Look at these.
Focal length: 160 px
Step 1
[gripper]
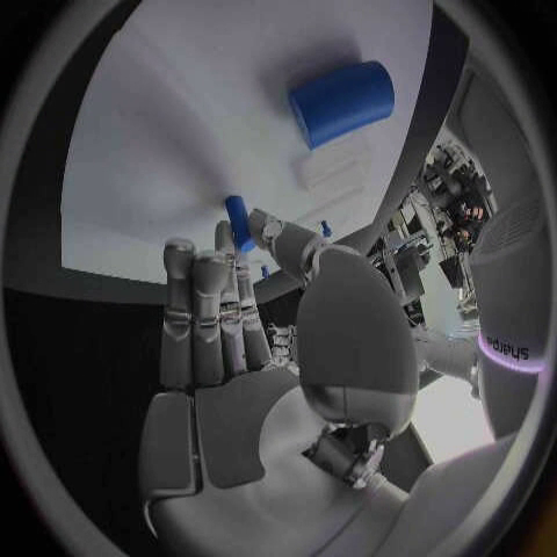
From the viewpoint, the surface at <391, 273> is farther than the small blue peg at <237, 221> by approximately 93.9 centimeters.
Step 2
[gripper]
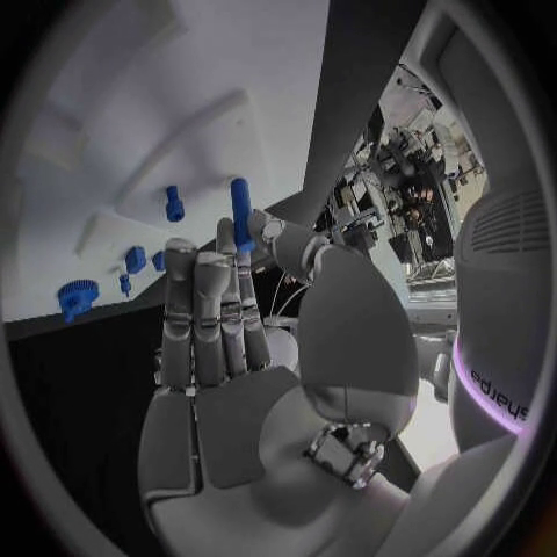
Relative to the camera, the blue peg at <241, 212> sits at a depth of 11.9 centimeters.
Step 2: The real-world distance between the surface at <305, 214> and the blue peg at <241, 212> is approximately 26.3 centimeters.
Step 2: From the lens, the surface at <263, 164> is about 13.2 centimeters away.
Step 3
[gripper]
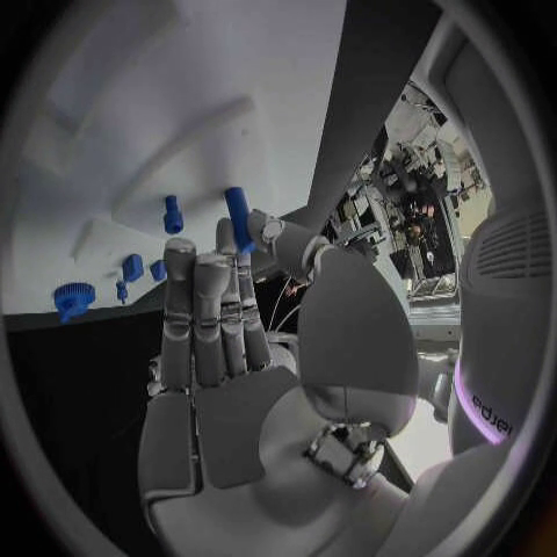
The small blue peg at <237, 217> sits 11.2 centimeters from the camera.
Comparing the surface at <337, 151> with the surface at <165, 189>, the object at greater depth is the surface at <337, 151>.
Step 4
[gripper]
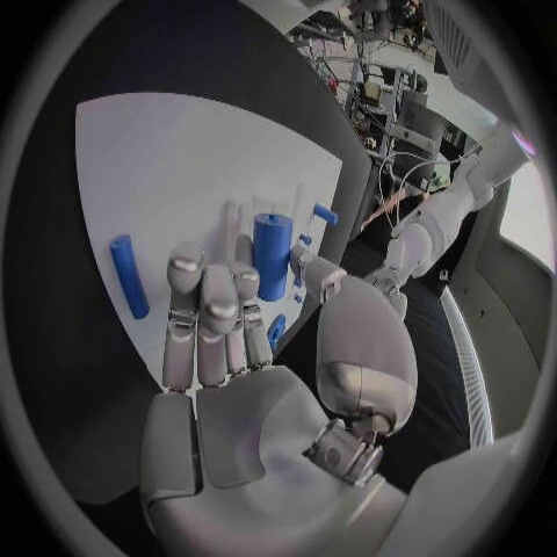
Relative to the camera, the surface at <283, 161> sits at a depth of 16.2 centimeters.
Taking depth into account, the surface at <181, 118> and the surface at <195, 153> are 2.3 centimeters apart.
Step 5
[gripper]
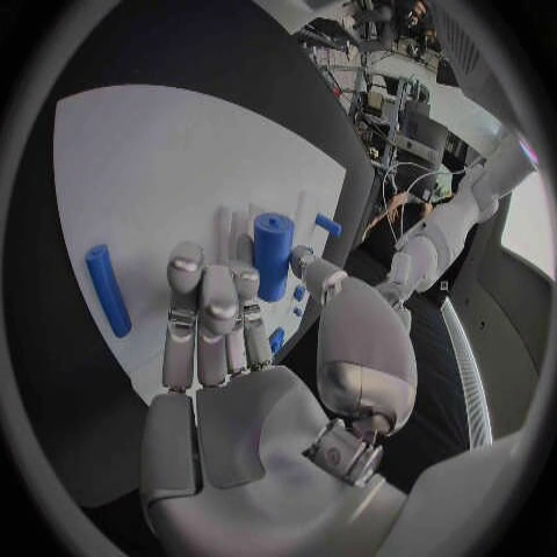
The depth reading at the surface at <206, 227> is 11.5 centimeters.
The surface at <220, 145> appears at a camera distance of 9.5 centimeters.
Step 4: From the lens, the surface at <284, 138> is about 14.8 centimeters away.
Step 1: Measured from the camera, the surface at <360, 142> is 11.7 centimeters away.
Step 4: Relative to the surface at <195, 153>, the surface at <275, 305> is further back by 21.7 centimeters.
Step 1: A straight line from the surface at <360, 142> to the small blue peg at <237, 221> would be 13.2 centimeters long.
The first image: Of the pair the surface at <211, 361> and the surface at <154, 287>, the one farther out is the surface at <154, 287>.
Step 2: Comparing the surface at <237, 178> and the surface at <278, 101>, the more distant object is the surface at <237, 178>.
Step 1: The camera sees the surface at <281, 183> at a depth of 14.4 centimeters.
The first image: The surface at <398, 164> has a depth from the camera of 15.7 centimeters.
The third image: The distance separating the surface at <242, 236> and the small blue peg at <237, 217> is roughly 1.3 centimeters.
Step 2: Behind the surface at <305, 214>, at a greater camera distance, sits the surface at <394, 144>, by 98.1 centimeters.
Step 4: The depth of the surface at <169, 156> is 7.8 centimeters.
